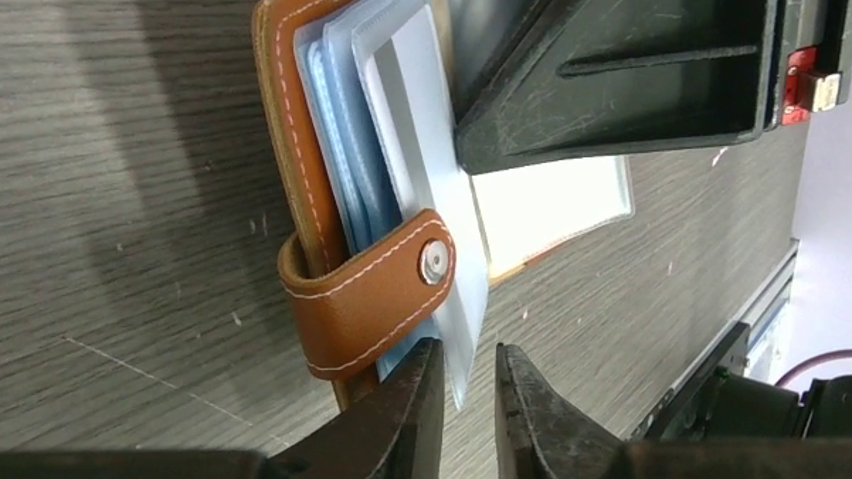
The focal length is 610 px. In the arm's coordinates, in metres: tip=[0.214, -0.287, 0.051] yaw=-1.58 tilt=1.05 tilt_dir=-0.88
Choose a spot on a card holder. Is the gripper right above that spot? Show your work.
Card holder: at (362, 295)
Spot straight below the gripper: (357, 319)
Offset right in the image ≈ -0.032 m
Offset up in the image ≈ 0.023 m
Image right, in the arm's axes = (cos(yaw), sin(yaw)) = (cos(-1.58), sin(-1.58)) = (-0.009, -1.000)
Image up, in the arm's axes = (-sin(yaw), cos(yaw)) = (1.000, -0.009)
Move = offset right · image right + offset up · image up = -0.032 · (-0.009, -1.000) + 0.023 · (1.000, -0.009) = (0.023, 0.032) m
Target = tip + move = (0.214, -0.287) + (0.023, 0.032) = (0.237, -0.255) m
Length of the move = √(0.023² + 0.032²) = 0.039 m
Lined up (within 0.02 m)? 0.039 ≥ 0.02, so no
